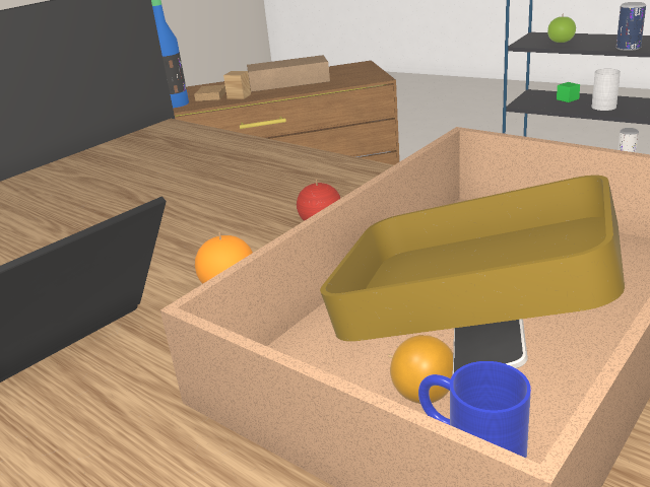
Which one is more in the foreground, the mug located at (485, 394) or the bin located at (480, 246)?
Answer: The mug.
Compute the depth of the spot at (307, 454) in camera coordinates.
Answer: 62 cm.
Depth estimate for the spot at (380, 69), please.
Answer: 218 cm.
Work out which of the spot at (327, 387) and the spot at (503, 255) is closer to the camera.
Answer: The spot at (327, 387).
Is the spot at (562, 106) at a shallower depth than the spot at (98, 51)? True or false?
Answer: False.
Is the camera more than 300 cm away from the spot at (174, 138)? True or false?
Answer: False.
Straight-line distance, the bin located at (480, 246) to the mug located at (485, 394)?
Answer: 27 cm.
